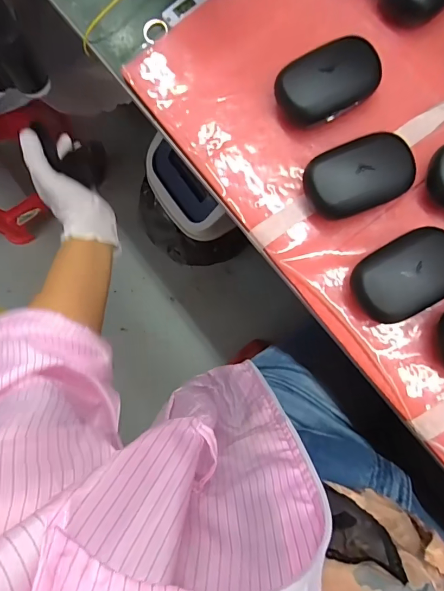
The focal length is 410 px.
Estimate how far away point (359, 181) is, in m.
0.320
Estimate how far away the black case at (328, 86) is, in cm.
34.7
